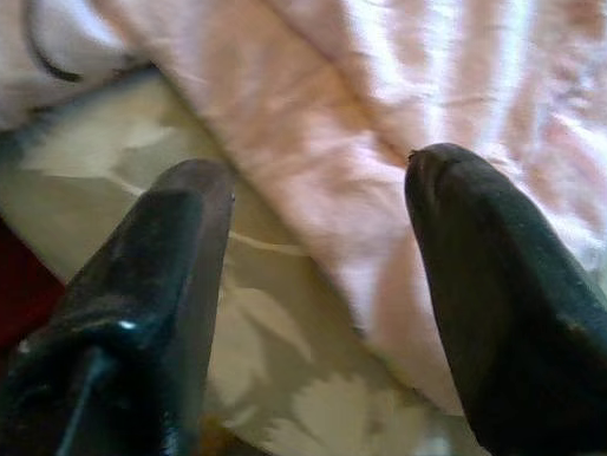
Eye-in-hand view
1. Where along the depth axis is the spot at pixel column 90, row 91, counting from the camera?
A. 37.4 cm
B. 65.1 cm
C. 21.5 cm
C
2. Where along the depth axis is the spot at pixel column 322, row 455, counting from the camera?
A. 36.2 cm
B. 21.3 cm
B
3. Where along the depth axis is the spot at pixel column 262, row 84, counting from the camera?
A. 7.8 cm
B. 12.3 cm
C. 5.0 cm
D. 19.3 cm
D
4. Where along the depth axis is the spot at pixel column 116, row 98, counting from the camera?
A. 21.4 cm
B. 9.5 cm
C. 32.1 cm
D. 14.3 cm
A
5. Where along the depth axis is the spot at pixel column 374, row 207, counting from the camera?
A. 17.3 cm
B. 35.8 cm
A
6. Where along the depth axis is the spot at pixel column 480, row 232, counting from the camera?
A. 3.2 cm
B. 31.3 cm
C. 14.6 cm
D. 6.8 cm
D
